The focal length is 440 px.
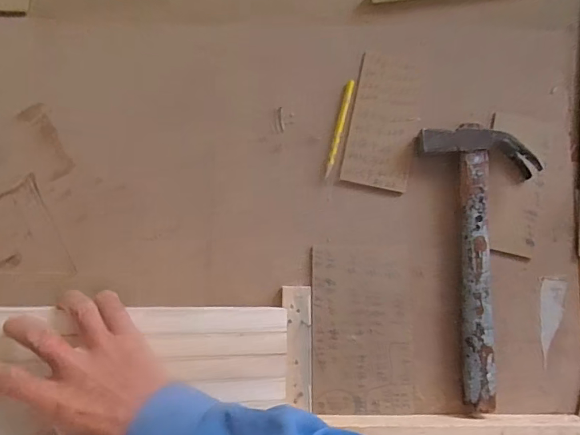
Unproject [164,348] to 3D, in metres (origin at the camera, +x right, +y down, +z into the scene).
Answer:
(-0.112, 0.117, 0.387)

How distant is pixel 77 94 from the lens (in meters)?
0.49

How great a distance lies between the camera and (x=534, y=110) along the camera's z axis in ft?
1.60

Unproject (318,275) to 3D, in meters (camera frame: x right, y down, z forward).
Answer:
(0.030, 0.062, 0.467)

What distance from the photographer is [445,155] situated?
468 millimetres

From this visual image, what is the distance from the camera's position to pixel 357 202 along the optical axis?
478 mm

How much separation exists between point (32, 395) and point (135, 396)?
0.237 feet

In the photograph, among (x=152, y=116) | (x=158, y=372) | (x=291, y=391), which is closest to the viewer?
(x=158, y=372)

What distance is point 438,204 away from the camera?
1.539 feet

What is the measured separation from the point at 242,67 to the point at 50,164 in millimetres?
239

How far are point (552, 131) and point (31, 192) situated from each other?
577 millimetres

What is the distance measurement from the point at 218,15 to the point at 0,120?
0.883 ft

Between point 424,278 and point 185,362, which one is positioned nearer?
point 185,362

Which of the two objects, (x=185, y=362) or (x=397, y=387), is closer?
(x=185, y=362)

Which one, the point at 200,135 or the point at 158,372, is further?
the point at 200,135

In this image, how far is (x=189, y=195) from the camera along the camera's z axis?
0.48 metres

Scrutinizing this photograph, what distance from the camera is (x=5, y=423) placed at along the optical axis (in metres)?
0.38

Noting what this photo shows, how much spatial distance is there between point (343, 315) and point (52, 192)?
344mm

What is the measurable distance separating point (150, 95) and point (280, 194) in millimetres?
184

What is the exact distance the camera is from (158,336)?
0.39 metres

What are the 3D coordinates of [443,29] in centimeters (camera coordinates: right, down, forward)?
(17.8, -21.9, 50.7)

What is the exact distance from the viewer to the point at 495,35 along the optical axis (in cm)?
49.7

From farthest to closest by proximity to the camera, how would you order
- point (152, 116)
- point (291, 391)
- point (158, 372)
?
point (152, 116) > point (291, 391) > point (158, 372)
